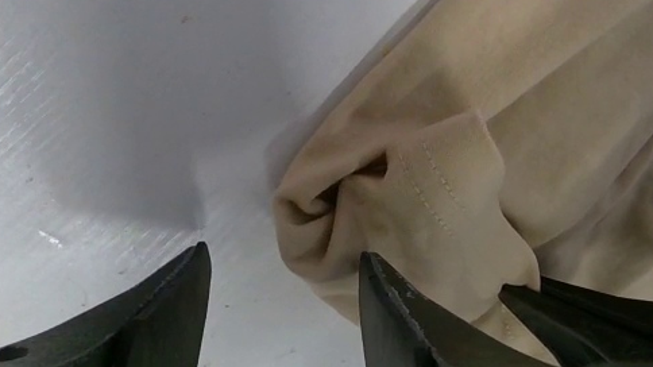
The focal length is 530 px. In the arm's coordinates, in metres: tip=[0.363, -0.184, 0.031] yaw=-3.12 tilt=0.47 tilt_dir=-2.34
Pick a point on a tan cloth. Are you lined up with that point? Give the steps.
Tan cloth: at (547, 127)
Spot straight below the gripper: (263, 221)
Error right in the picture ≈ 0.099 m
Error up in the picture ≈ 0.020 m
Picture right, in the arm's axes = (cos(yaw), sin(yaw)) = (cos(-3.12), sin(-3.12)) = (-1.000, -0.022)
Picture up, in the arm's axes = (-sin(yaw), cos(yaw)) = (0.022, -1.000)
Move = error right × picture right + error up × picture up = 0.099 × (-1.000, -0.022) + 0.020 × (0.022, -1.000) = (-0.099, -0.022) m
Target = tip + move = (0.363, -0.184) + (-0.099, -0.022) = (0.264, -0.206) m
Length of the move = √((-0.099)² + (-0.022)²) = 0.101 m
Lined up (within 0.02 m)? 0.101 ≥ 0.02, so no
